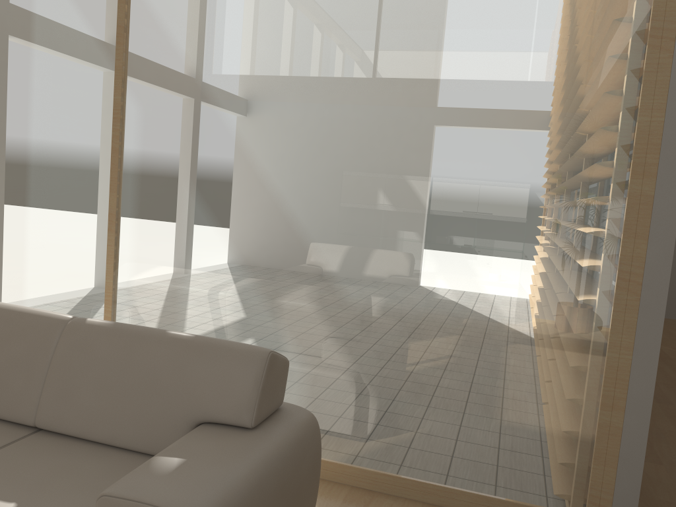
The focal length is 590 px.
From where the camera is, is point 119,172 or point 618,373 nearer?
point 618,373

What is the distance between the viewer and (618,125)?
8.03 feet

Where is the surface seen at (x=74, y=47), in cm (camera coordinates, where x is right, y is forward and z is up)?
(-145, 324, 114)

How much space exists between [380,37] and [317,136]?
1.76 feet

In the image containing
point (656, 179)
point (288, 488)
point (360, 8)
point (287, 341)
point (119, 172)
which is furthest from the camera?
point (119, 172)

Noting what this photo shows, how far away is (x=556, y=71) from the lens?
2501 millimetres

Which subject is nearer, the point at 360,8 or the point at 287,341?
the point at 360,8

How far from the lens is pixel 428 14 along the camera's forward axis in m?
2.64

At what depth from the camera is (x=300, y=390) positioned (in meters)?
2.96

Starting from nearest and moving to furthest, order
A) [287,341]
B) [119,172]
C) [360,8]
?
[360,8] → [287,341] → [119,172]

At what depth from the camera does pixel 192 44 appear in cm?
300

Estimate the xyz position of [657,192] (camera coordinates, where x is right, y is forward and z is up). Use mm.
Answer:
(1319, 2420, 252)

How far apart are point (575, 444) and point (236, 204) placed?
1.95 meters

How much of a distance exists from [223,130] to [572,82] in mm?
1659

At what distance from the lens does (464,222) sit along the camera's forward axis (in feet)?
8.73

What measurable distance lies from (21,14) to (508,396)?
333 centimetres

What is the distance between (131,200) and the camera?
317 centimetres

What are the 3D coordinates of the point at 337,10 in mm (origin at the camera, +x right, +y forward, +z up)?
(-5, 2764, 1145)

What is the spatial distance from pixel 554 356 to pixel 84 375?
1960mm

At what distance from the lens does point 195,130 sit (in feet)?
9.93

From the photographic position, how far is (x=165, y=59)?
305 centimetres

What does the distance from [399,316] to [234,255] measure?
2.97 ft

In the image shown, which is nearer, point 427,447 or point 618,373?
point 618,373
